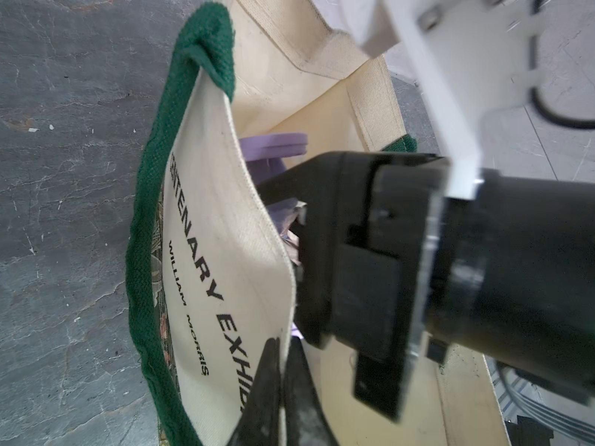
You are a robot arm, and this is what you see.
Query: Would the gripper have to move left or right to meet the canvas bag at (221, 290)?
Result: left
